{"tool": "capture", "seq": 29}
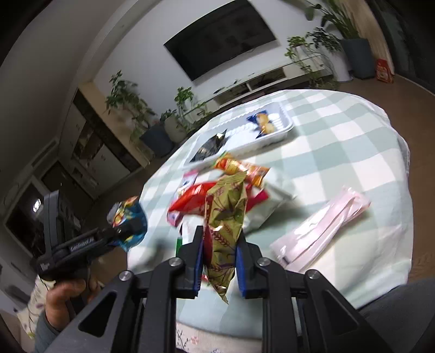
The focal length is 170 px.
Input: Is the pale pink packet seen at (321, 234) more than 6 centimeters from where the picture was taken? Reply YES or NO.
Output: YES
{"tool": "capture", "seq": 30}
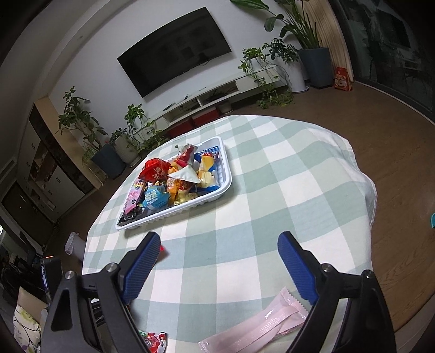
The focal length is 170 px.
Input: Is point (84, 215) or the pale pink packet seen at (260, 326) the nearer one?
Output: pale pink packet seen at (260, 326)
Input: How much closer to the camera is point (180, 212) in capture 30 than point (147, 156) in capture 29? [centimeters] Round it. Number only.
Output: 272
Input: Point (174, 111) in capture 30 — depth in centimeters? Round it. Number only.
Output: 198
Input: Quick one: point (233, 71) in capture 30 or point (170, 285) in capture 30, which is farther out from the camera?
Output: point (233, 71) in capture 30
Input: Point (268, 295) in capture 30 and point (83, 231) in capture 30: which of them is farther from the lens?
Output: point (83, 231) in capture 30
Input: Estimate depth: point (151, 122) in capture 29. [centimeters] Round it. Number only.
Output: 247
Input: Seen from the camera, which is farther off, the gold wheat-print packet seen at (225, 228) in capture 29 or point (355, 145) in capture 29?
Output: point (355, 145) in capture 29
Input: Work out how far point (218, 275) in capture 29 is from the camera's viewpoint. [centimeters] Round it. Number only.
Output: 9
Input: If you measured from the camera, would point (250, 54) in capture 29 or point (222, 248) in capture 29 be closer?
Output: point (222, 248) in capture 29
